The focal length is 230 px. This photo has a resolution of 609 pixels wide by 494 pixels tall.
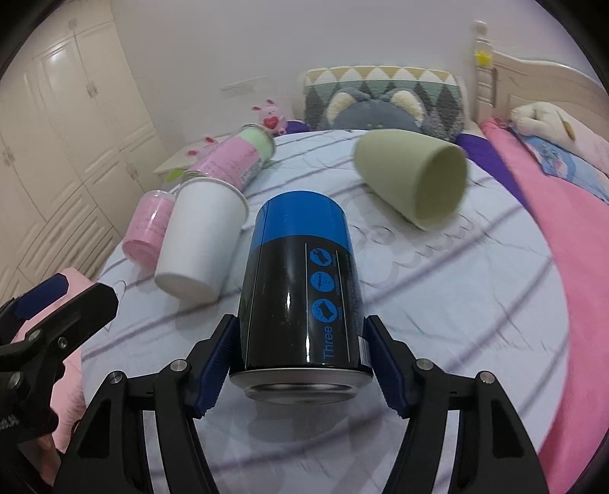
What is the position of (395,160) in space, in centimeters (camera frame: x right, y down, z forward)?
(7.6, -7.9, 16.4)

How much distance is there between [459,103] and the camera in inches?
23.21

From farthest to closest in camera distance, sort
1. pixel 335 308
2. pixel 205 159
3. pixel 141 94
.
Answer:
pixel 141 94 > pixel 205 159 > pixel 335 308

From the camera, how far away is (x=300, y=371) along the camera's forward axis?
0.248 feet

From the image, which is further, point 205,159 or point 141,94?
point 141,94

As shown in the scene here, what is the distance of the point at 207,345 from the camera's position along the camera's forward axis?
8.5cm

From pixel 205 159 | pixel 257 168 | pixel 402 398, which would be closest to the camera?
pixel 402 398

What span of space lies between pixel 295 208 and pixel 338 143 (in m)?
0.259

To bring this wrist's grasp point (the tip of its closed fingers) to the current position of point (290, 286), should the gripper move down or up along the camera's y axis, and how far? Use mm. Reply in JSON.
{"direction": "up", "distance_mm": 26}

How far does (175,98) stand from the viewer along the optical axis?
124.2cm

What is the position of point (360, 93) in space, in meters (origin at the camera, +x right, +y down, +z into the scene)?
(0.224, -0.616, 0.686)

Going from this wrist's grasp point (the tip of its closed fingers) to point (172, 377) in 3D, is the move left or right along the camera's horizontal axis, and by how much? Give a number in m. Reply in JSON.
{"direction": "left", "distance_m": 0.045}

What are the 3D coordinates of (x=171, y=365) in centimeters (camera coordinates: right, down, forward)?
(-4.7, 3.9, 7.1)

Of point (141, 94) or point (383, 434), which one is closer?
point (383, 434)

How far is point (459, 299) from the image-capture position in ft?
0.444

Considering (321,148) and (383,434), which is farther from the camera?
(321,148)

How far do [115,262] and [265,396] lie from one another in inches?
12.02

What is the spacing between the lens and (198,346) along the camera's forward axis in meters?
0.085

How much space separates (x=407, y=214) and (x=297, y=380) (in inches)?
6.09

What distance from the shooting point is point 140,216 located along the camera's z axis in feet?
0.683

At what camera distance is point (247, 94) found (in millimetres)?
1109

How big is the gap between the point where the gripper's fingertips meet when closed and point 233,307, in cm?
7.0

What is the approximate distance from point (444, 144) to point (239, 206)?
174 mm

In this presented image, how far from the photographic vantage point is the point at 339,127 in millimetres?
756

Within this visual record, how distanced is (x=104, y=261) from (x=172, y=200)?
5.861 ft

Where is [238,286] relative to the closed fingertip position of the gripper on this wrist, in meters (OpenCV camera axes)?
(-0.051, -0.015, 0.058)

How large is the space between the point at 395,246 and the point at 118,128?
6.839 feet
